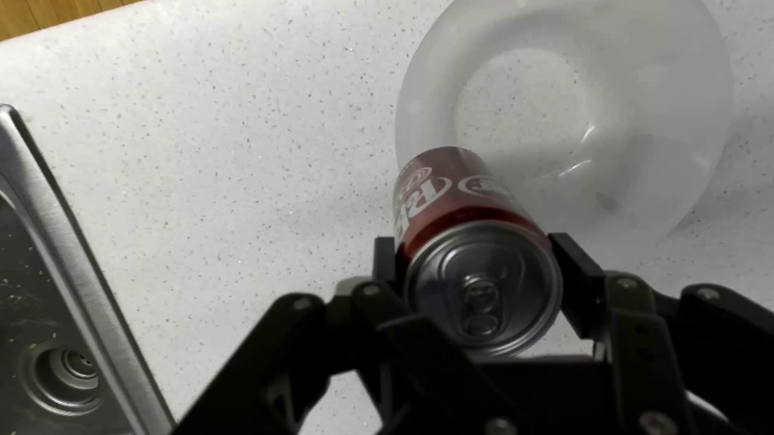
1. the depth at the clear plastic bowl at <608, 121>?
13.4 inches
